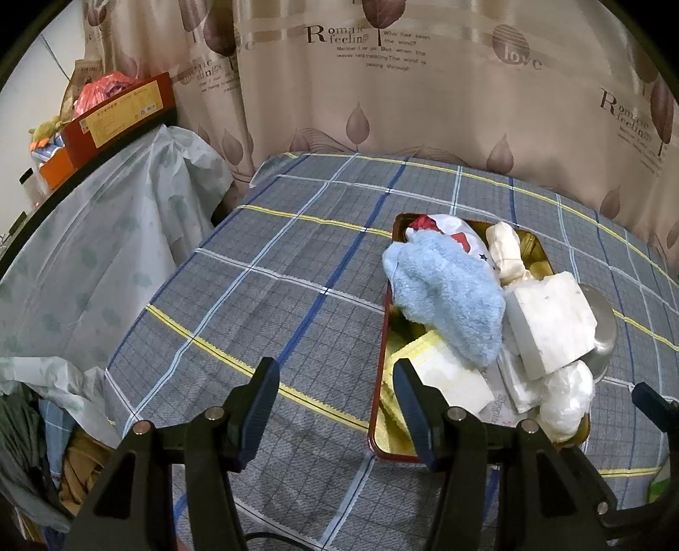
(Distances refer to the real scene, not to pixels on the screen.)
Question: How far apart, point to point, are the spot at (285, 257) and the spot at (332, 476)?
Answer: 24.1 cm.

Question: What is the depth separation between the spot at (266, 438) and the spot at (188, 216), the farther of the two?
Answer: 49.3 cm.

Question: Can you tell if the spot at (332, 476) is more than 30 cm away from the camera?
Answer: Nope.

Question: What's the camera-distance offset of the spot at (169, 159) beyond the spot at (450, 159)?
Answer: 14.3 cm.

Question: Find the distance between the spot at (285, 257) and the camera.
Answer: 30.9 cm.

Question: The spot at (534, 305) is how far from the spot at (188, 216)?
Answer: 82.4 cm.

Question: Under 26 cm from the camera, the spot at (534, 305)?
Answer: Yep.

